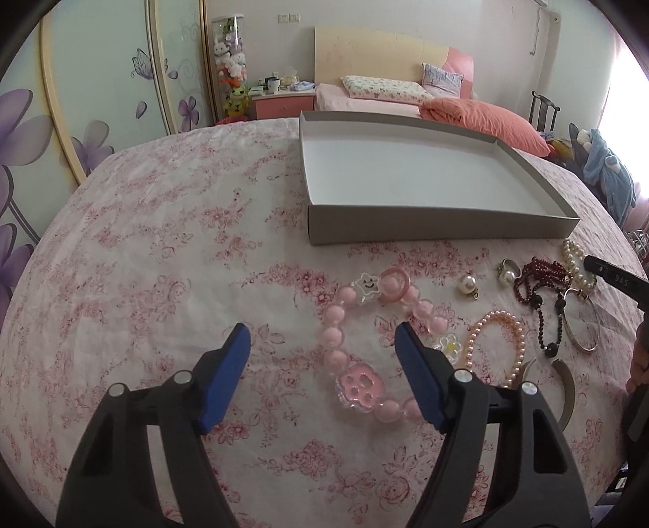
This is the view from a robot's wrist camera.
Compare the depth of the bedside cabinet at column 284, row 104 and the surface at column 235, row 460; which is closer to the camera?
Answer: the surface at column 235, row 460
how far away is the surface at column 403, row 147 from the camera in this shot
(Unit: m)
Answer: 0.284 m
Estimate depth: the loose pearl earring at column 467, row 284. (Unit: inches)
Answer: 5.8 in
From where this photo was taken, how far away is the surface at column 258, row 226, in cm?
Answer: 18.7 cm
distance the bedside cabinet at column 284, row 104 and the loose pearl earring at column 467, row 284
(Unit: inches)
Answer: 74.4 in
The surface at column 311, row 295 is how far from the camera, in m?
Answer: 0.150 m
